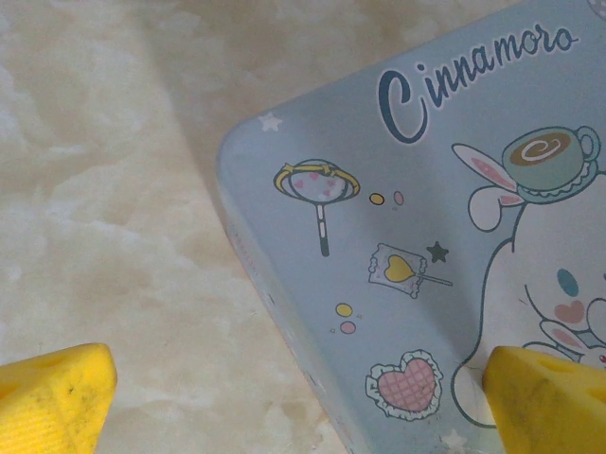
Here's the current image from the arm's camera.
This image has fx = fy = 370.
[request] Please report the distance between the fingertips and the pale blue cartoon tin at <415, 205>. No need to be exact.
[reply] It measures 5 cm.
